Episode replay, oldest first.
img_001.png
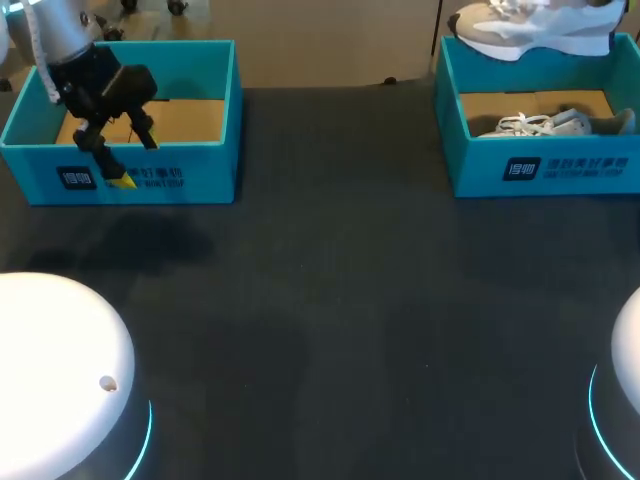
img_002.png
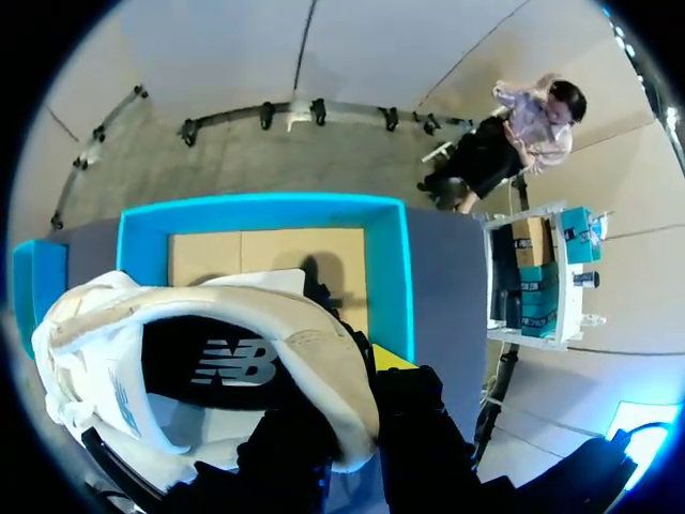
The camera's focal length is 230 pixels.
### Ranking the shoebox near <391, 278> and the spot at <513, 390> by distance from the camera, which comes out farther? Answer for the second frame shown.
The spot at <513, 390>

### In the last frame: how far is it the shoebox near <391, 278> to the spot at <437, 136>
1679 millimetres

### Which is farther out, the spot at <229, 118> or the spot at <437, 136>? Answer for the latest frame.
The spot at <437, 136>

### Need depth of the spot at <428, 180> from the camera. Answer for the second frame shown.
1344 millimetres

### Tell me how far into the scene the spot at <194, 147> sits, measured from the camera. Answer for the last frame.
961 millimetres

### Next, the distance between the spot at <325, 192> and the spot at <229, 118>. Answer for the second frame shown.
834 millimetres

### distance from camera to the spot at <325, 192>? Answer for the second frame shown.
1194 millimetres

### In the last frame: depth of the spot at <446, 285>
452 millimetres

